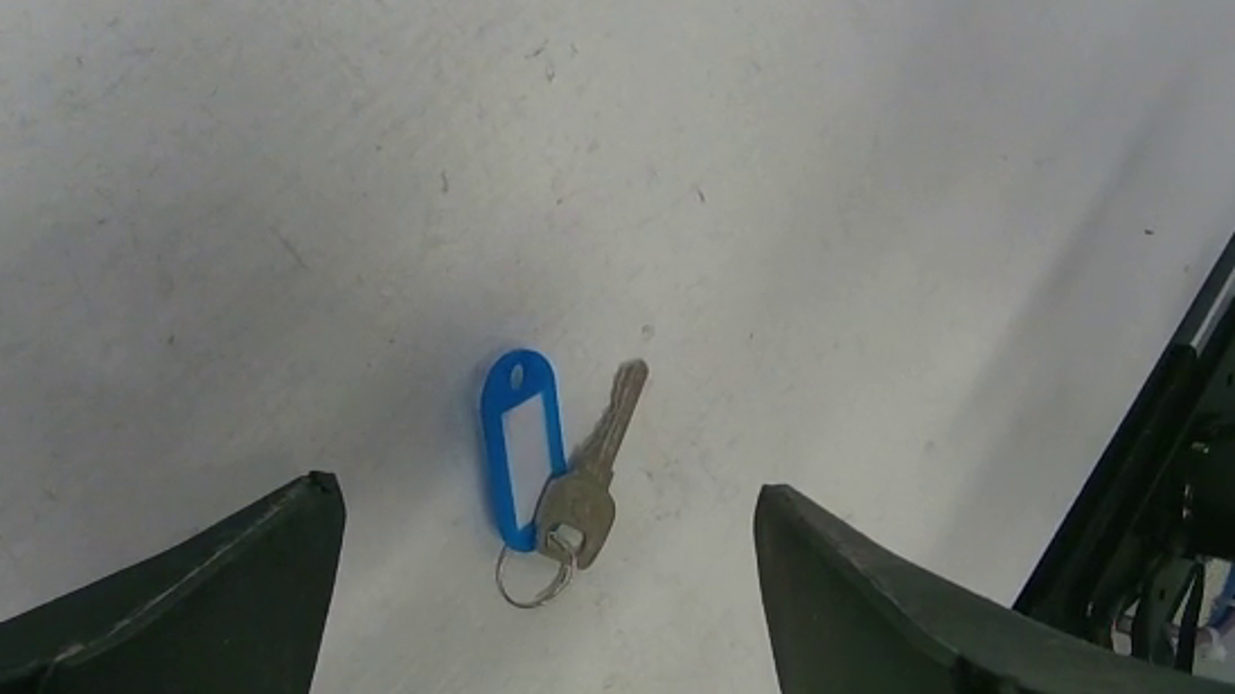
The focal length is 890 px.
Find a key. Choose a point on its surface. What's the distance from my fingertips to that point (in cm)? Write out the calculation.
Where the fingertips would meet: at (542, 500), depth: about 14.9 cm
Key: at (573, 510), depth: about 21.3 cm
Forward = object depth - fingertip depth = 21.3 - 14.9 = 6.4 cm
Right of the fingertips: about 0.5 cm
Down from the fingertips: about 1.0 cm
Distance = sqrt(forward^2 + right^2 + down^2) = sqrt(6.4^2 + 0.5^2 + 1.0^2) = 6.5 cm
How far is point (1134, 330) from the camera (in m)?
0.370
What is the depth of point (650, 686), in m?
0.238
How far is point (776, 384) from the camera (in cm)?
25.1
